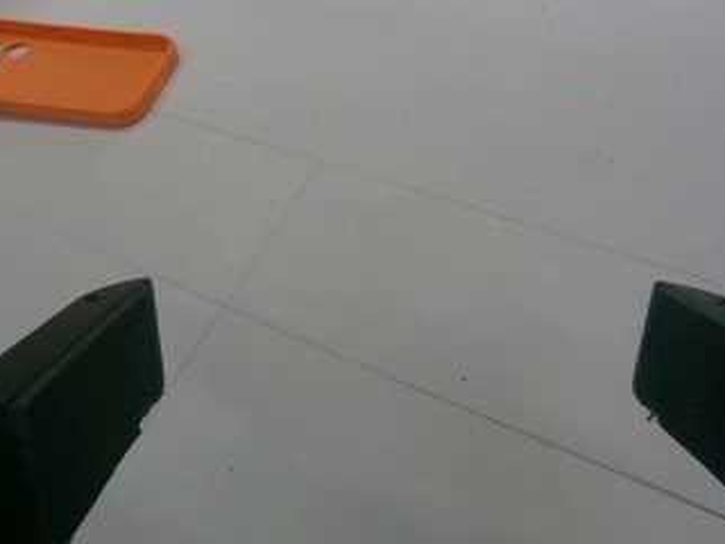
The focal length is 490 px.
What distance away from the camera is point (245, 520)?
0.562 ft

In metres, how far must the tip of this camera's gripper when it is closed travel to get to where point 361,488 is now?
0.09

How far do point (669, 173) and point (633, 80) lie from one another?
2.77 inches

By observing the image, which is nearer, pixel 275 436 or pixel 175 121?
pixel 275 436

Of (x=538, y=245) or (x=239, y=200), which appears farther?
(x=239, y=200)

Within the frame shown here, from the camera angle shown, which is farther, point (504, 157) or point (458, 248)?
point (504, 157)

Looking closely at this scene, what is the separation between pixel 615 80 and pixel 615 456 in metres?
0.21

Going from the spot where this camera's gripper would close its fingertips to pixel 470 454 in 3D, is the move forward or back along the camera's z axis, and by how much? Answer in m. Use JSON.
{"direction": "forward", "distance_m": 0.067}

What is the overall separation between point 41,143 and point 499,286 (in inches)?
10.39

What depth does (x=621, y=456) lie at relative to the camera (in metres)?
0.18

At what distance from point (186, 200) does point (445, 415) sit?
16.4 cm

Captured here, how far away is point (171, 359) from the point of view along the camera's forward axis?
204mm

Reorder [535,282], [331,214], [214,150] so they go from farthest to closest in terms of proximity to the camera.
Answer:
[214,150], [331,214], [535,282]

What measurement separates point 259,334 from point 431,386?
75 millimetres

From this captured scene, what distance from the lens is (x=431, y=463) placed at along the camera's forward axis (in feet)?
0.58

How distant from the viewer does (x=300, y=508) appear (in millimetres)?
172

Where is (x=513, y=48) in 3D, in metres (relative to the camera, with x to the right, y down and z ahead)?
(0.091, -0.136, 0.300)

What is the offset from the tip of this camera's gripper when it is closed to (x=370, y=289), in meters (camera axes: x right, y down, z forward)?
(-0.003, 0.001, 0.104)

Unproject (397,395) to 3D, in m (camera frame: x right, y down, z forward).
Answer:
(0.013, 0.048, 0.192)

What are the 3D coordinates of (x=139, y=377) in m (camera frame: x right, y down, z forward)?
(-0.038, 0.018, 0.082)

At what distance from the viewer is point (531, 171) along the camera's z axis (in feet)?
0.81

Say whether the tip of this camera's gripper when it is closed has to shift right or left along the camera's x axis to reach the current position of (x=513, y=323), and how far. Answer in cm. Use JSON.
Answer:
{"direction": "right", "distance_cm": 5.6}

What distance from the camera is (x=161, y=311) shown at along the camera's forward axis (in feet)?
0.71

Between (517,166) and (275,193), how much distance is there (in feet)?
0.40

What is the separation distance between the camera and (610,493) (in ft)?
0.56

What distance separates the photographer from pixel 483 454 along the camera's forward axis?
7.05 inches

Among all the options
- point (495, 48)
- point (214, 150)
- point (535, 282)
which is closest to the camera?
point (535, 282)
